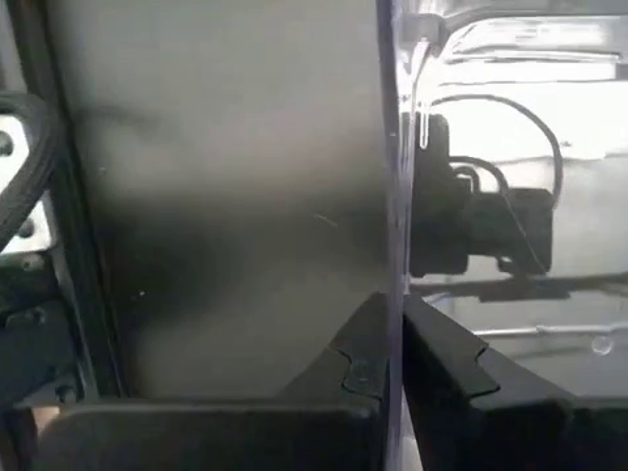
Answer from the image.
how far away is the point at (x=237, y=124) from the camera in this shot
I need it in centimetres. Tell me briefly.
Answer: Along the camera's viewing axis, the point at (x=237, y=124) is 16.7 cm out.
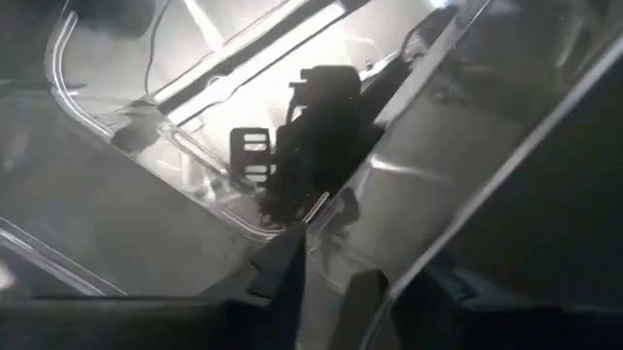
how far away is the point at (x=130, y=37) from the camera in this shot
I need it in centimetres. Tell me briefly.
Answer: Along the camera's viewing axis, the point at (x=130, y=37) is 14.0 cm out.
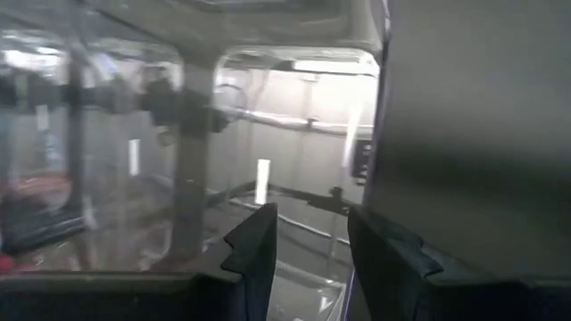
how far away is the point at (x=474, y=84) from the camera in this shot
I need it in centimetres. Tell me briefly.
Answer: Along the camera's viewing axis, the point at (x=474, y=84) is 16.9 cm out.
